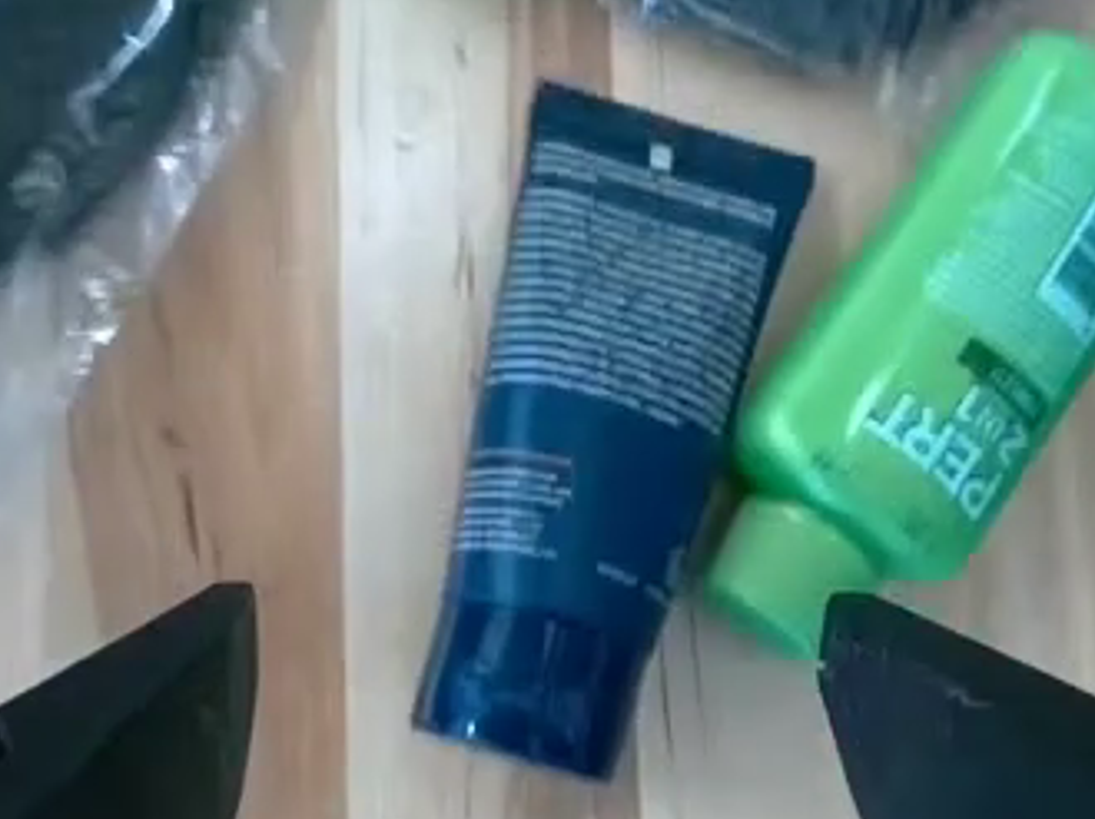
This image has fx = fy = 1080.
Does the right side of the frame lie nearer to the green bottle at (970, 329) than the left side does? Yes.
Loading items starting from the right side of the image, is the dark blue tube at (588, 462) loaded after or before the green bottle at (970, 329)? After.
